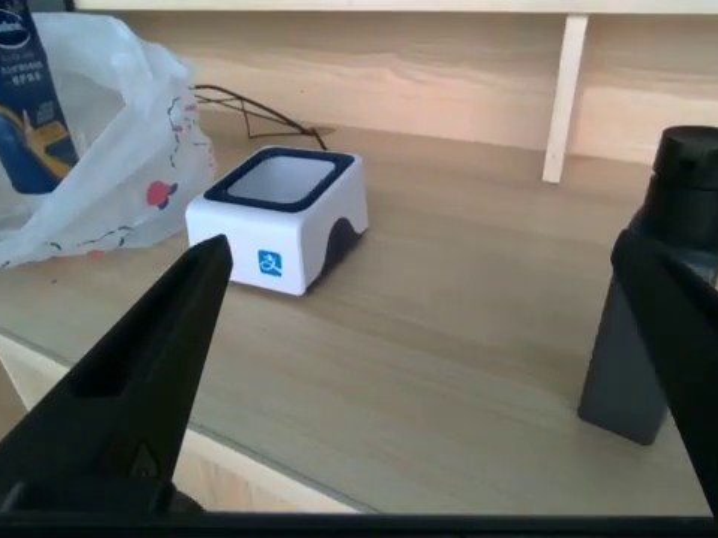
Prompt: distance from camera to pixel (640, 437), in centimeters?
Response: I'd say 21.0cm.

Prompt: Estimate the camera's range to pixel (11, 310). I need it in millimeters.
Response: About 351mm from the camera.

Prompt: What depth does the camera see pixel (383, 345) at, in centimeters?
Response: 28.7cm.

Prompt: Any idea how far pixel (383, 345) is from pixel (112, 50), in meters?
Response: approx 0.423m

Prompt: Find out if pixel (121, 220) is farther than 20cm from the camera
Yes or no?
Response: Yes

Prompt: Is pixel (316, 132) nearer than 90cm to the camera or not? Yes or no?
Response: Yes

